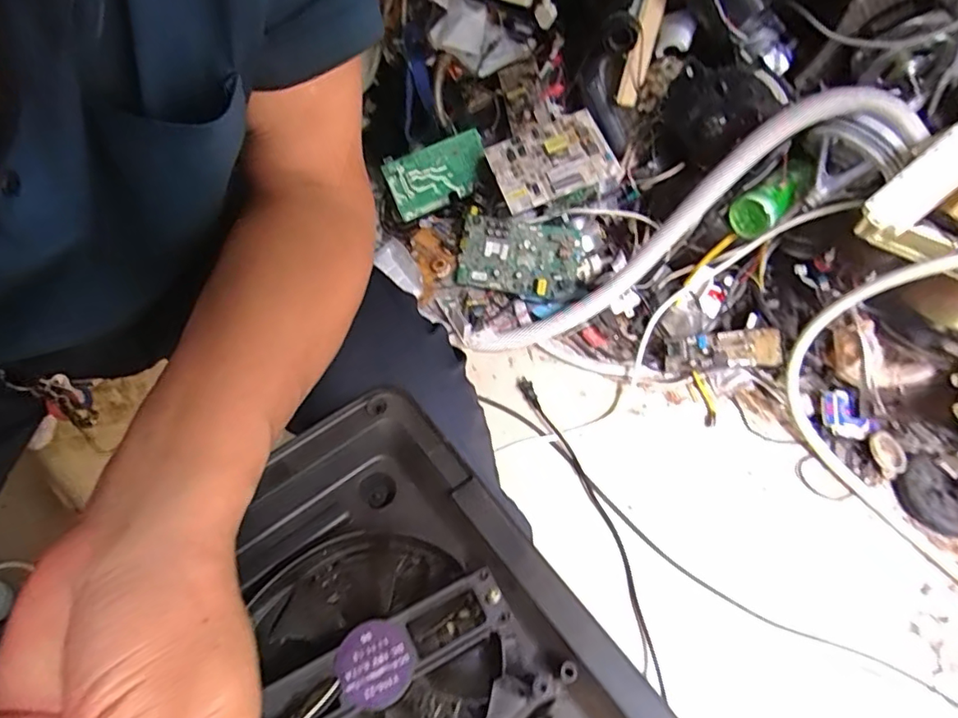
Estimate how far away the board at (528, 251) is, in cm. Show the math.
Endpoints: (461, 244), (584, 262)
True size ~ 22.0 cm
Apparent size = sqrt((584 - 461)**2 + (262 - 244)**2) = 124 px
Focal length ~ 560 px
Distance from the camera = focal length * true size / apparent size = 560 * 22.0 / 124 = 99.4 cm
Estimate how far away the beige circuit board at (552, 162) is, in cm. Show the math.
Endpoints: (495, 181), (605, 140)
True size ~ 19.8 cm
Apparent size = sqrt((605 - 495)**2 + (181 - 140)**2) = 117 px
Distance from the camera = focal length * true size / apparent size = 560 * 19.8 / 117 = 94.8 cm
